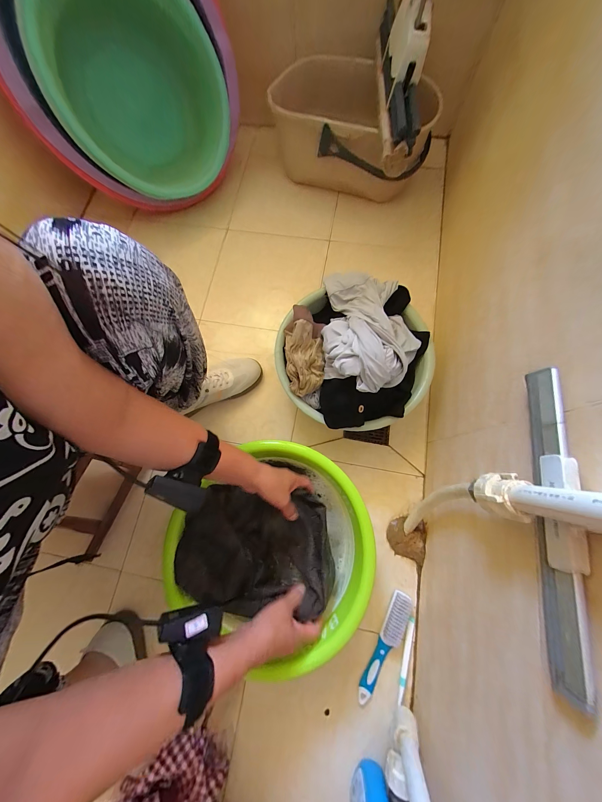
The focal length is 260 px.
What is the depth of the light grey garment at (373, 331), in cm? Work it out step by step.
Edges: (364, 273), (365, 392)
Physical span across the line of sight ≈ 21.9 cm
Span in pixels = √((365 - 364)² + (392 - 273)²) = 119 px
Distance = focal length · physical span / span in pixels = 260 · 21.9 / 119 = 47.8 cm
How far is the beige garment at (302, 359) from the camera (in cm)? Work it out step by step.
Edges: (301, 318), (307, 397)
Physical span across the line of sight ≈ 14.7 cm
Span in pixels = √((307 - 301)² + (397 - 318)²) = 79 px
Distance = focal length · physical span / span in pixels = 260 · 14.7 / 79 = 48.4 cm
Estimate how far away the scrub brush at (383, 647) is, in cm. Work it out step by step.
Edges: (406, 594), (363, 705)
Physical span across the line of sight ≈ 21.8 cm
Span in pixels = √((406 - 363)² + (705 - 594)²) = 119 px
Distance = focal length · physical span / span in pixels = 260 · 21.8 / 119 = 47.6 cm
